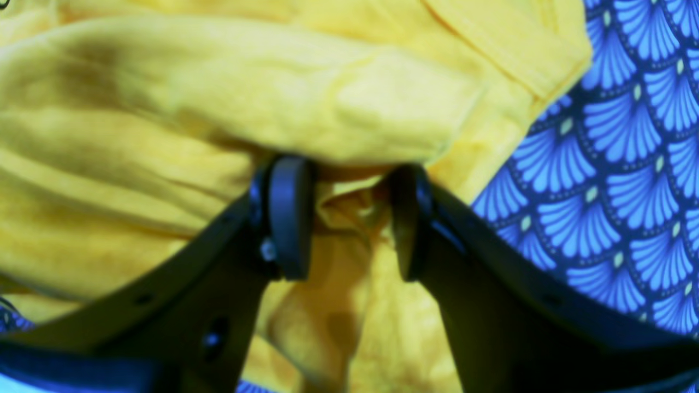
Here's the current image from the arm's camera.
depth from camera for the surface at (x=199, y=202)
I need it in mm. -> 102 mm.
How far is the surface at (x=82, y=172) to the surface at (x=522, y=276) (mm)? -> 134 mm.
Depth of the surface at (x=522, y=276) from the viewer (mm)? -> 61 mm.
